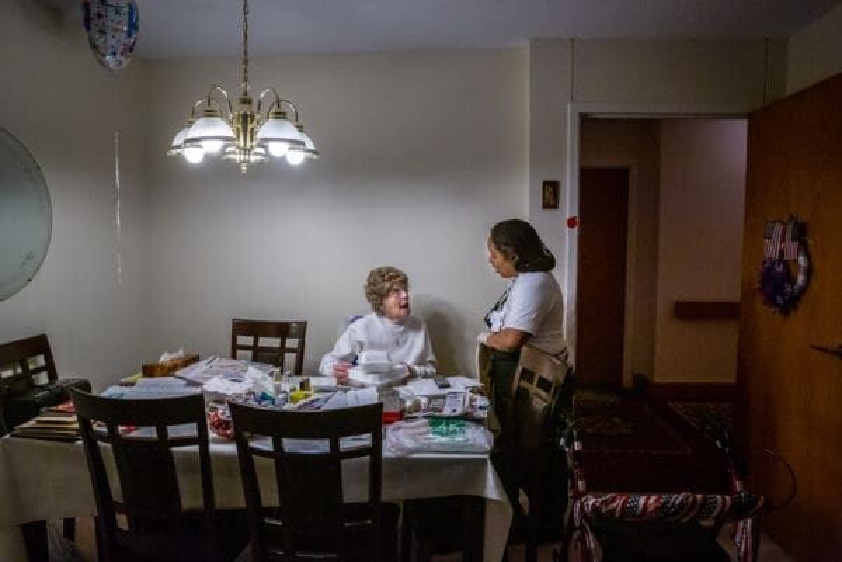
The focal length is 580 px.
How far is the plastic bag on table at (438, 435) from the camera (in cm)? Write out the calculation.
Edge pixels: (384, 437), (493, 435)
Actual span ≈ 34.3 cm
Apparent span = √((493 - 384)² + (437 - 435)²) = 109 px
Depth = focal length · actual span / apparent span = 580 · 34.3 / 109 = 182.5 cm
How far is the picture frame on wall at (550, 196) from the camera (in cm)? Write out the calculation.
Edge pixels: (550, 180), (550, 210)
Actual span ≈ 16.6 cm
Apparent span = 210 - 180 = 30 px
Depth = focal length · actual span / apparent span = 580 · 16.6 / 30 = 320.9 cm
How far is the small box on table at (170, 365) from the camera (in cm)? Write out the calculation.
Edge pixels: (141, 373), (199, 359)
Actual span ≈ 25.4 cm
Apparent span = √((199 - 141)² + (373 - 359)²) = 60 px
Depth = focal length · actual span / apparent span = 580 · 25.4 / 60 = 245.5 cm
